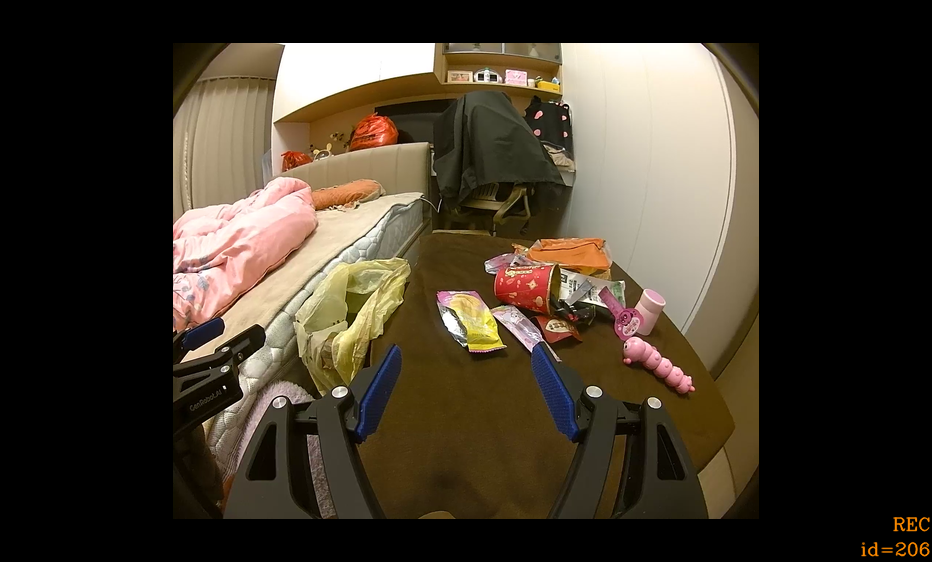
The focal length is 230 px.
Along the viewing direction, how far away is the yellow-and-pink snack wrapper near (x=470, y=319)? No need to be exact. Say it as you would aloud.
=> Two hundred sixty-five millimetres
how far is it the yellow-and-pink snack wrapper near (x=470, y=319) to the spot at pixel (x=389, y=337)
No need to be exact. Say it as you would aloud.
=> One hundred five millimetres
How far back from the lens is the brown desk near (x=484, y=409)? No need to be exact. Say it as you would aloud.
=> One hundred ninety-three millimetres
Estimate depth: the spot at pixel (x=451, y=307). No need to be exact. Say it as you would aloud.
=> Two hundred seventy-seven millimetres
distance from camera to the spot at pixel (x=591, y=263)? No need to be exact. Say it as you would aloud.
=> Three hundred twenty-three millimetres
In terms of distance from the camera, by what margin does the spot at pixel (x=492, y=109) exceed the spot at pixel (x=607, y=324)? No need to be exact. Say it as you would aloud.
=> Five hundred five millimetres
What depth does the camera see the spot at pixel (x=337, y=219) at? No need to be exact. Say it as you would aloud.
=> Seven hundred ninety-nine millimetres
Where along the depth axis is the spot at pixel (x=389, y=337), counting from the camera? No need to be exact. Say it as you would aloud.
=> Two hundred seventy-one millimetres
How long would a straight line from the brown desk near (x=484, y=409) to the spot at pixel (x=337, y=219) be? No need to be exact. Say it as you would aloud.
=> Nine hundred fifteen millimetres
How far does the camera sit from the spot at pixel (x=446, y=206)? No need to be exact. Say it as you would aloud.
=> One thousand two hundred thirty-eight millimetres
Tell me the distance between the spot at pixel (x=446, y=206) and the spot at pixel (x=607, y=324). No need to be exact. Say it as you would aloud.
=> One thousand one hundred sixteen millimetres
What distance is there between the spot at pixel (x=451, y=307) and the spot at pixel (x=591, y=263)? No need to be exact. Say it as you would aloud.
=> Two hundred thirty-two millimetres
